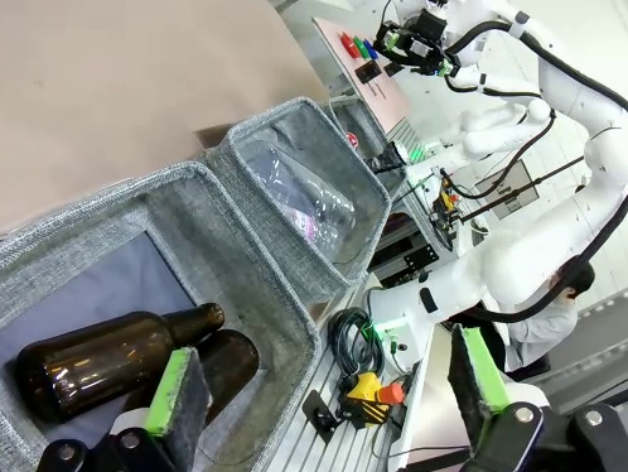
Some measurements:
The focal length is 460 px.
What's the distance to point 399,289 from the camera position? Around 103.4 cm.
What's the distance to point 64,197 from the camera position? Around 35.5 cm.
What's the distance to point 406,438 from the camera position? Around 85.9 cm.
